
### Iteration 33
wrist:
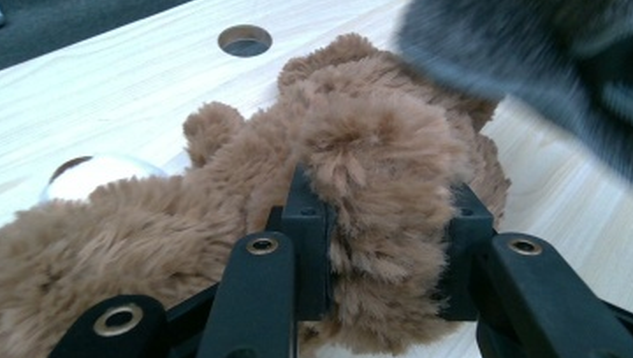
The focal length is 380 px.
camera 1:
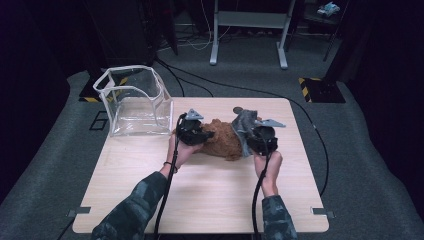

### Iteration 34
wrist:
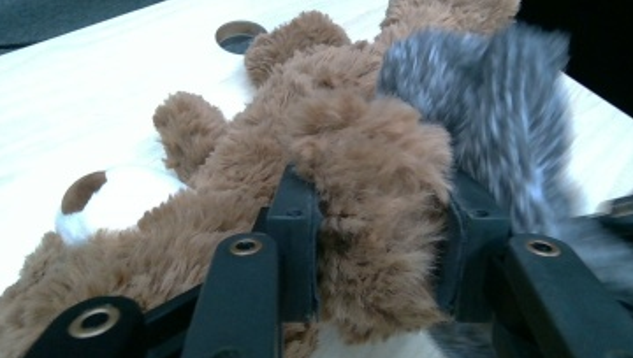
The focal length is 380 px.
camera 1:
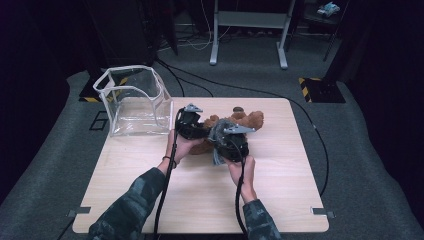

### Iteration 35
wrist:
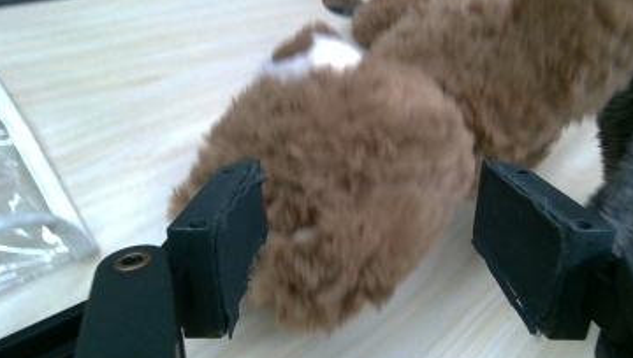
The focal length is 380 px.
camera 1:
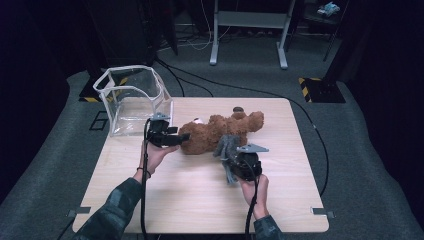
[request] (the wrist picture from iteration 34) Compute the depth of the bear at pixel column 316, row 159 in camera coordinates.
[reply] Roughly 0.090 m.
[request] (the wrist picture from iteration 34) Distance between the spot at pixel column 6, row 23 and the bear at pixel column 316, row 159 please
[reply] About 1.556 m apart.
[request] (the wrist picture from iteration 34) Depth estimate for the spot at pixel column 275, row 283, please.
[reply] It's roughly 0.063 m from the lens.
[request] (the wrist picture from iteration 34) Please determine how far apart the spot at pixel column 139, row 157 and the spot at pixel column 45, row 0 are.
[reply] It's about 1.402 m.
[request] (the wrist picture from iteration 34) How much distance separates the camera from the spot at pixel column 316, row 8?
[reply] I'd estimate 0.398 m.
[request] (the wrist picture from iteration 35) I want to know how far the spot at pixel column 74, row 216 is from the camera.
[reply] 0.220 m.
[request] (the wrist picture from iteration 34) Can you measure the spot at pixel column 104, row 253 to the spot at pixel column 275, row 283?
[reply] The distance is about 0.052 m.
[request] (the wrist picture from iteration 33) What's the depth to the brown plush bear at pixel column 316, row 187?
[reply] I'd estimate 0.088 m.
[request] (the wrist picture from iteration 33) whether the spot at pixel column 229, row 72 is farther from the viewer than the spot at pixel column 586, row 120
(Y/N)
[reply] Y.
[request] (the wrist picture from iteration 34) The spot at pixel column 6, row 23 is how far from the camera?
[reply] 1.218 m.
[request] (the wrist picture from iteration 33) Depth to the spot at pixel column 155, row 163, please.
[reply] Looks like 0.274 m.
